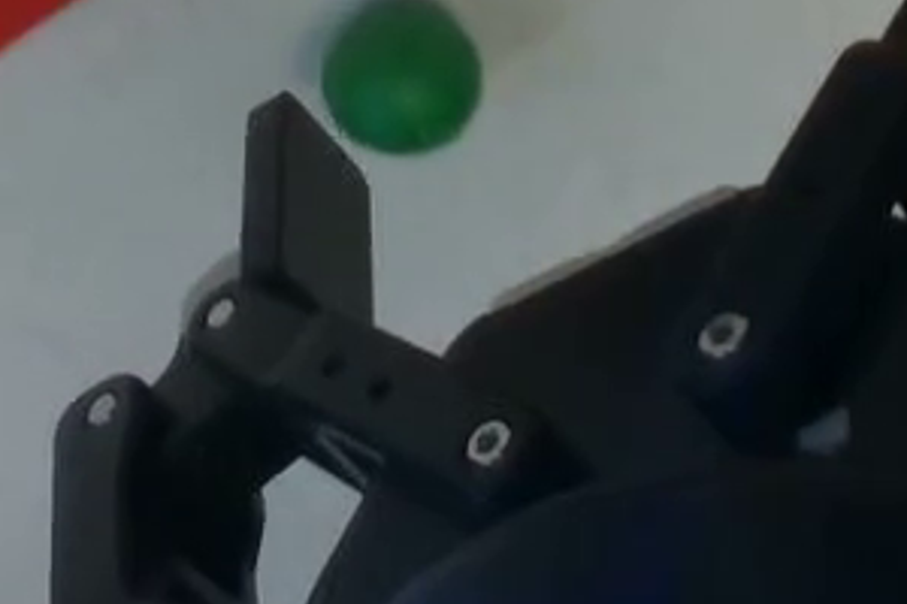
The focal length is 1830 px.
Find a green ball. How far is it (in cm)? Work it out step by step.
Pixel: (403, 61)
Edge pixels: (325, 73), (482, 73)
Size in the image = 482 − 325 = 157 px
Real size ≈ 4.3 cm
Distance from the camera = focal length × real size / size in the image = 1830 × 4.3 / 157 = 50.1 cm
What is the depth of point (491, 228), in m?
0.593
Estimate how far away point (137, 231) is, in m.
0.581
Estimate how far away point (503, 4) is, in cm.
51.9
